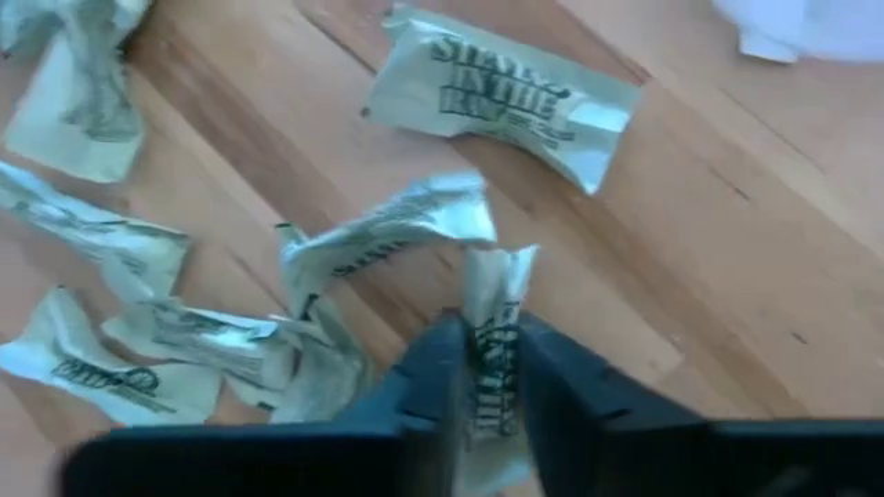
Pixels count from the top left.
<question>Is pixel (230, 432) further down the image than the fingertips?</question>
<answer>yes</answer>
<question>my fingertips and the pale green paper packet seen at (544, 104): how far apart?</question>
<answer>0.052 m</answer>
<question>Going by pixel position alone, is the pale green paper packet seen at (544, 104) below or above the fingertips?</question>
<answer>above</answer>
